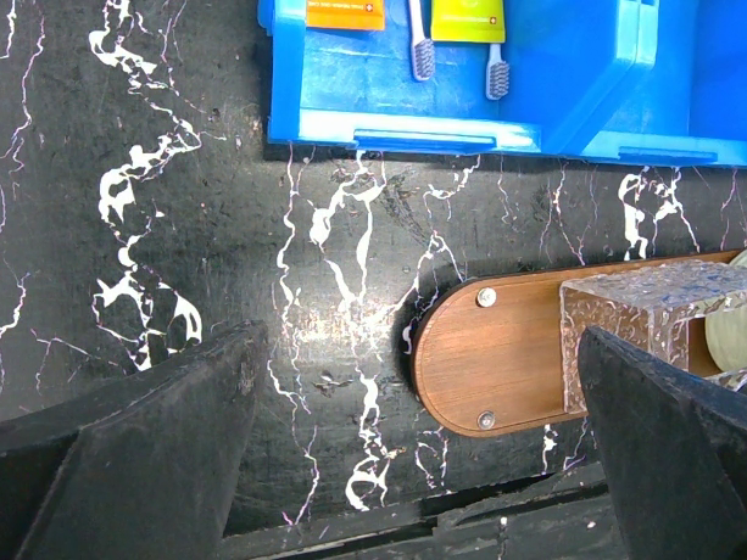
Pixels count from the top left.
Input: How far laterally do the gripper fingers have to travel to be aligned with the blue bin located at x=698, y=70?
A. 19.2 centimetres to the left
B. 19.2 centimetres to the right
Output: B.
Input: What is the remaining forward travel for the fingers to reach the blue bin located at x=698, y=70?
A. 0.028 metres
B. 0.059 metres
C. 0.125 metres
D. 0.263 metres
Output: D.
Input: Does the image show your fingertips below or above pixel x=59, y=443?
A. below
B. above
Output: B.
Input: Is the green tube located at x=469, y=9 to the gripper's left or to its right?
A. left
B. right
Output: B.
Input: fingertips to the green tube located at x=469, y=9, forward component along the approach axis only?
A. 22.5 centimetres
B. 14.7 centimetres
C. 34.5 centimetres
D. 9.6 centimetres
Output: A.
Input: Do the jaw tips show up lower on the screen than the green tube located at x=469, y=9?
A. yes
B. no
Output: A.
